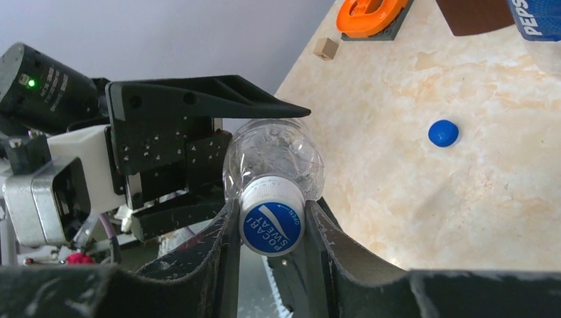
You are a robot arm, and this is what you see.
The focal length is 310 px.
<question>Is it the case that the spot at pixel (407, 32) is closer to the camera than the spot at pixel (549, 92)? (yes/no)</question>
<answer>no</answer>
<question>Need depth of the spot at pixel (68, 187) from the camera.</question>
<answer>6.8 inches</answer>
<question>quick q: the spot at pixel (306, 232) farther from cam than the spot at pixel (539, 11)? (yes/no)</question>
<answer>no</answer>
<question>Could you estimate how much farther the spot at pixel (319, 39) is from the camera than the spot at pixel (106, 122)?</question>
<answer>13.6 inches</answer>
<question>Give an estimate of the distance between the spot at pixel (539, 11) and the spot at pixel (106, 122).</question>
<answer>13.2 inches</answer>
